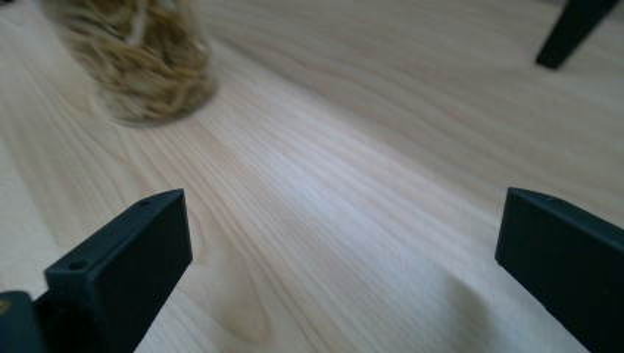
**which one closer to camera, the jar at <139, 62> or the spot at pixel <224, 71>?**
the jar at <139, 62>

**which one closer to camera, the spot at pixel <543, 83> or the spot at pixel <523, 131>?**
the spot at pixel <523, 131>

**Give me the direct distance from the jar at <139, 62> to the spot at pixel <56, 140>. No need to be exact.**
81 millimetres

